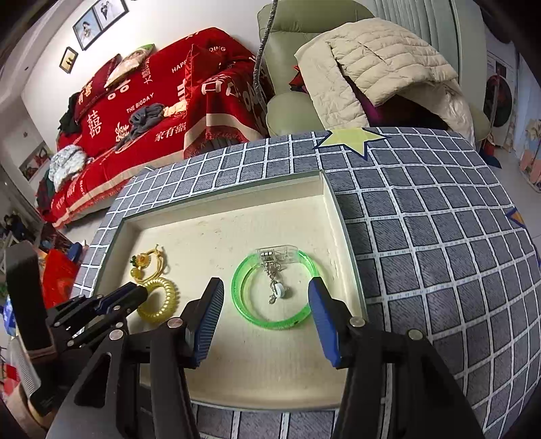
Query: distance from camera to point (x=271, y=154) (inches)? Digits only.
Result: 12.1
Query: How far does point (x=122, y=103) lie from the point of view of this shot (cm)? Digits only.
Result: 115.1
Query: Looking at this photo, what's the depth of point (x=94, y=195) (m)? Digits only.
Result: 1.114
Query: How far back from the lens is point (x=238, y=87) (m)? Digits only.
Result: 0.716
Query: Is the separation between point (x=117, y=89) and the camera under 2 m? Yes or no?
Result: Yes
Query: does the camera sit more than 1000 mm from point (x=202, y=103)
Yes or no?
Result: No
